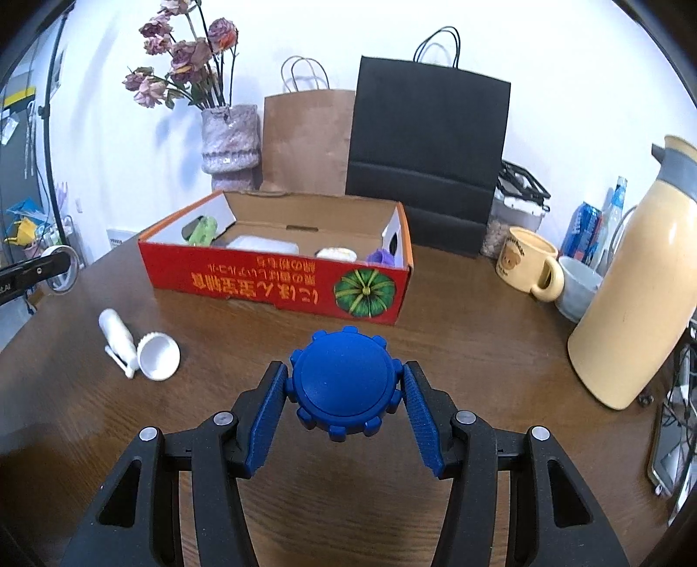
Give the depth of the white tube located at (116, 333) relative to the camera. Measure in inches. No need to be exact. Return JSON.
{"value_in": 7}
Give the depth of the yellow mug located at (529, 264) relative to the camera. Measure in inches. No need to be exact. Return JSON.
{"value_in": 13}
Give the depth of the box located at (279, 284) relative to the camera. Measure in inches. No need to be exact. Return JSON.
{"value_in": 10}
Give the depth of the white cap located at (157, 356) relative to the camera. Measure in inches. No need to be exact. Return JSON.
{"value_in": 7}
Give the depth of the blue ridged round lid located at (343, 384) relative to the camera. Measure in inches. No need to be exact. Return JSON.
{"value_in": 4}
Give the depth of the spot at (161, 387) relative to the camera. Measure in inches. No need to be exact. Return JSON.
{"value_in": 7}
